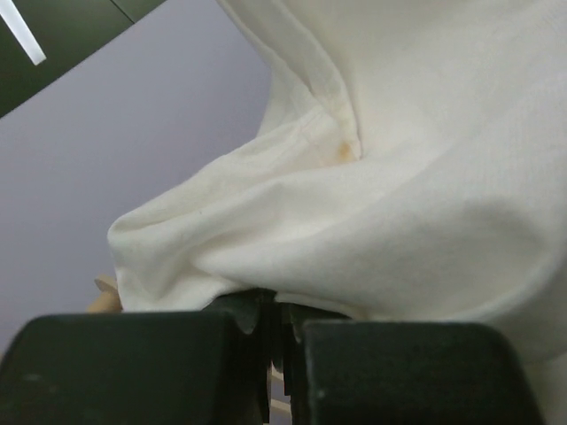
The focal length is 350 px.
Weighing pixel [195, 76] against pixel [48, 202] for camera distance, the nearer is pixel [48, 202].
Measured from the camera, pixel [27, 249] is 60.6 centimeters away.
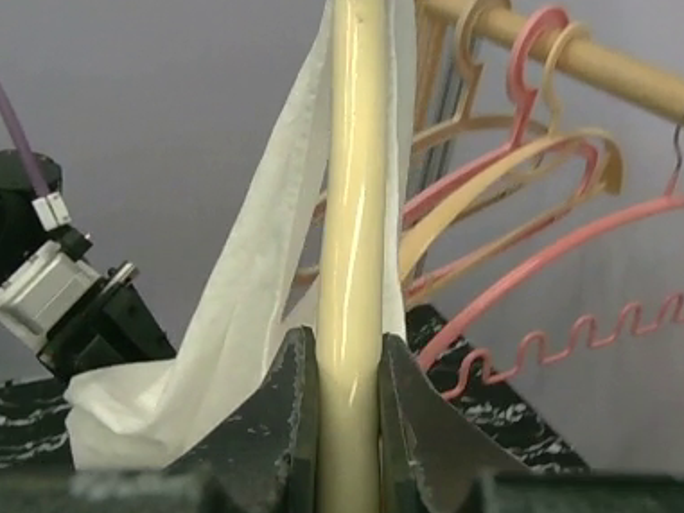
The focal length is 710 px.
Weighing pixel [679, 144] against pixel [501, 384] for camera distance, the nearer is pixel [679, 144].
Measured from the camera, pixel [164, 182] is 92.7 centimeters away.
